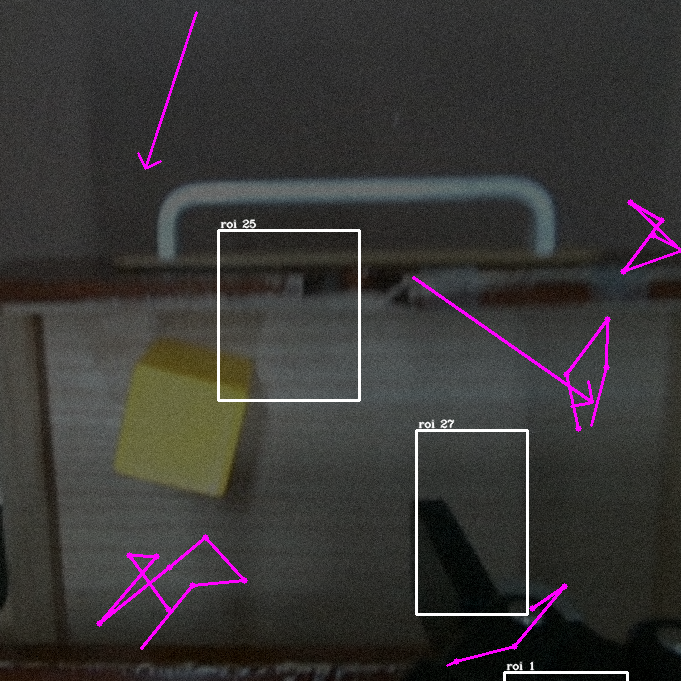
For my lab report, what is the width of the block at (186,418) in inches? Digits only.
2.0
